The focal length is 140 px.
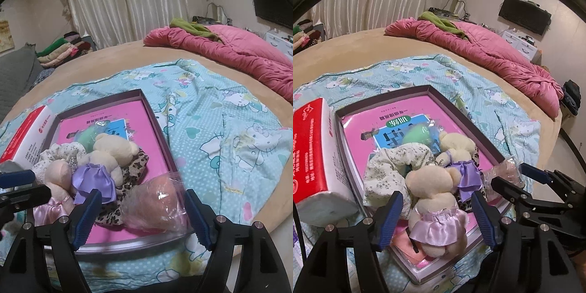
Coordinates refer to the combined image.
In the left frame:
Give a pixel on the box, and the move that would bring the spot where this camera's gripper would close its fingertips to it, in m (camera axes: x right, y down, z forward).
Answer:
(158, 132), offset (0.020, -0.065, 0.092)

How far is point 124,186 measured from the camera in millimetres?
155

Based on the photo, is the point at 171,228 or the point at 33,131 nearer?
the point at 171,228

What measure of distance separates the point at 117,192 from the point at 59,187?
6.8 cm

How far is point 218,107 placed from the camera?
0.856ft

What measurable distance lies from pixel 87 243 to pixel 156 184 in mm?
116

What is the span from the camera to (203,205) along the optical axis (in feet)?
0.28

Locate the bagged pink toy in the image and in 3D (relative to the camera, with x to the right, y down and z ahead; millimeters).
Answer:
(158, 207), at (10, 53, 113)

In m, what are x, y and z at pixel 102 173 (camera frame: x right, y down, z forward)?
(-0.047, 0.029, 0.142)

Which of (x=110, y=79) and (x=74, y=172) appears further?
(x=110, y=79)

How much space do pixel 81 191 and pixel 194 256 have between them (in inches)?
5.85

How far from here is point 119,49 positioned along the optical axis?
102.4cm

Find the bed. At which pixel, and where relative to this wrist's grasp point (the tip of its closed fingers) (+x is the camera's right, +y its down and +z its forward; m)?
(236,126), offset (0.169, -0.083, 0.090)

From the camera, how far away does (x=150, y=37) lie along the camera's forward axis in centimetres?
80.6

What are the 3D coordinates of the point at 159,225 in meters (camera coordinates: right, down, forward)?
(0.012, 0.071, 0.112)

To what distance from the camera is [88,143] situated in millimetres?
191

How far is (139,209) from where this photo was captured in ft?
0.39

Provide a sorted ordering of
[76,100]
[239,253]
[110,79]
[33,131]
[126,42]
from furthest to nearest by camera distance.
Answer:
[126,42], [110,79], [76,100], [33,131], [239,253]

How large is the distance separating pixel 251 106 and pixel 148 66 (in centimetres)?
41.6

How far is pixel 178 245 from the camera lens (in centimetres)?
12.5

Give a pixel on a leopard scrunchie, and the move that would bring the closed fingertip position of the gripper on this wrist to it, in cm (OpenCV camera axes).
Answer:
[133,167], offset (-1.5, -1.9, 4.1)
